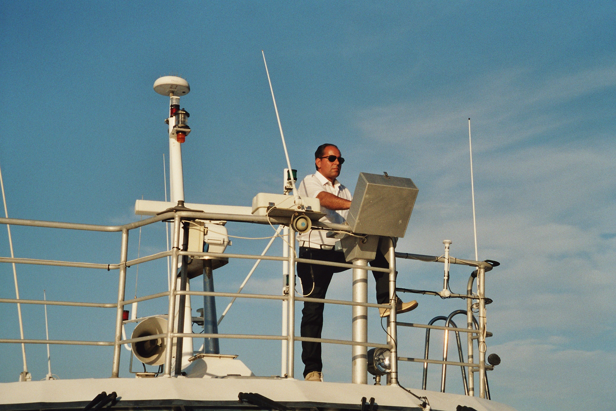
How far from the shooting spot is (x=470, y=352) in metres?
14.3

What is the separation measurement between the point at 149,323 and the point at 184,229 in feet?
5.69

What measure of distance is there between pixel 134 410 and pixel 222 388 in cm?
81

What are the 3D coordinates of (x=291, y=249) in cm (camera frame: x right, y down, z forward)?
(-13, 35, 1156)

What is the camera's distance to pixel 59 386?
10.2 metres

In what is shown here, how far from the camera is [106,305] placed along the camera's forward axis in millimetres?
12008

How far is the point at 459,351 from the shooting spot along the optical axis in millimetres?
14211

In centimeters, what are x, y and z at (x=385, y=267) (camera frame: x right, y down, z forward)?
(76, 61, 1402)

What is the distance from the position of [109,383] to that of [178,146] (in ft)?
25.5

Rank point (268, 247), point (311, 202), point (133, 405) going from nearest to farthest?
point (133, 405), point (311, 202), point (268, 247)

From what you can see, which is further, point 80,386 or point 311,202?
point 311,202

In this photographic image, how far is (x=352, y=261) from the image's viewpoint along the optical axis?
1319cm

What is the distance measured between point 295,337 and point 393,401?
98 cm

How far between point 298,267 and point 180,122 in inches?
144

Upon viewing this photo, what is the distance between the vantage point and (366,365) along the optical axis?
41.5 ft

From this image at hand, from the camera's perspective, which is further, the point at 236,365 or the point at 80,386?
the point at 236,365

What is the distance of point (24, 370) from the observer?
13.4 m

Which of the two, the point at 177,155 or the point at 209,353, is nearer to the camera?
the point at 209,353

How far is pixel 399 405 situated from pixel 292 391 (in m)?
1.08

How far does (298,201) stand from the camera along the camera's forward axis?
11.9 m

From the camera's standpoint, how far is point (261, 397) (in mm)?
10195

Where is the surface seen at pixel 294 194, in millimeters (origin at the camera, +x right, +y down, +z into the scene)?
(-112, -93, 11961)

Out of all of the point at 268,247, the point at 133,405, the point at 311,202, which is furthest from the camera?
the point at 268,247
